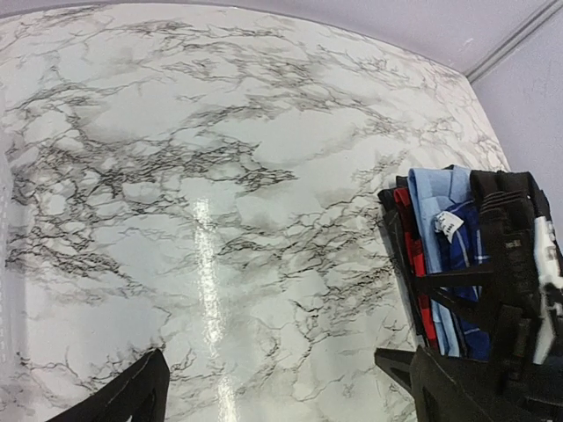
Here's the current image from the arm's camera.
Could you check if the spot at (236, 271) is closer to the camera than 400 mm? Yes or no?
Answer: Yes.
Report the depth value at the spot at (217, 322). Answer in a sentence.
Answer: The spot at (217, 322) appears at a camera distance of 248 mm.
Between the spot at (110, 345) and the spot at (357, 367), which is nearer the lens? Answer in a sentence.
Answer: The spot at (357, 367) and the spot at (110, 345) differ in depth, and the closer of them is the spot at (110, 345).
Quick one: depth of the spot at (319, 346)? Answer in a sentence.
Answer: In this image, the depth of the spot at (319, 346) is roughly 271 mm.
